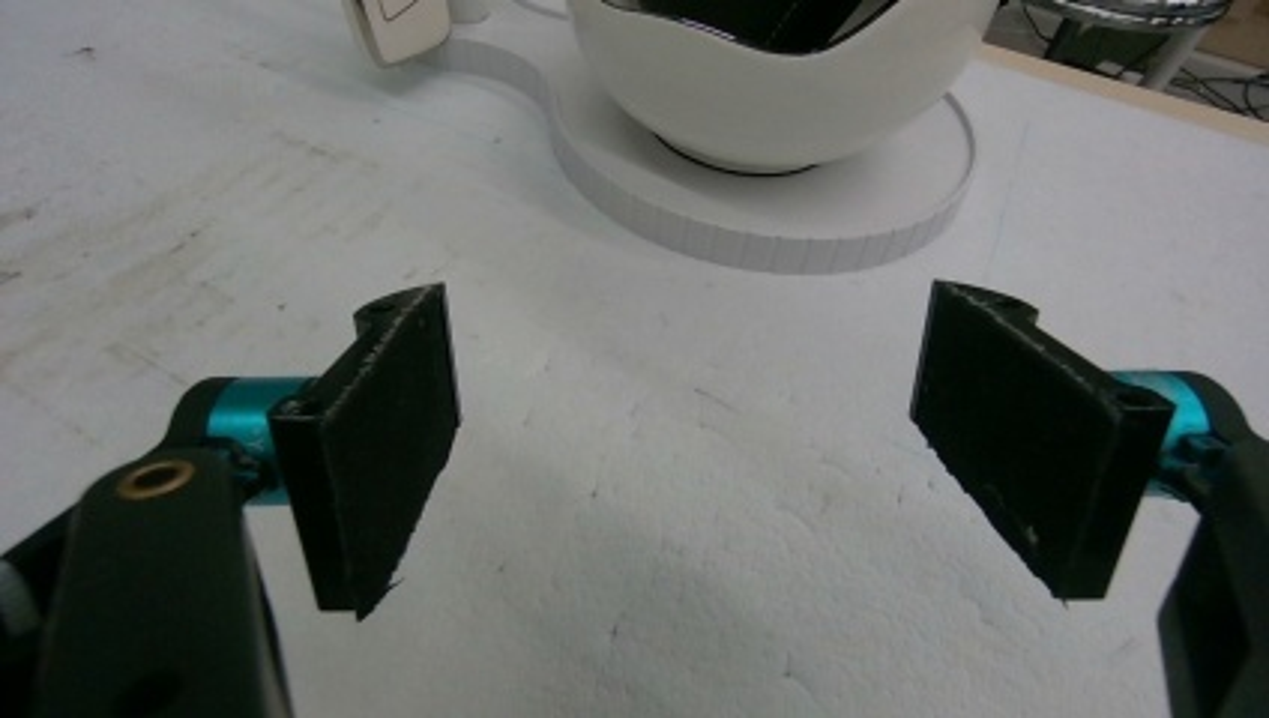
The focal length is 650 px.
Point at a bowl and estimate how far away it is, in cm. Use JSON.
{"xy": [767, 82], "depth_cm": 17.3}
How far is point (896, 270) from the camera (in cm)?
21.9
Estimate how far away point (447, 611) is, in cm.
13.9
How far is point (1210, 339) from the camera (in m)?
0.210
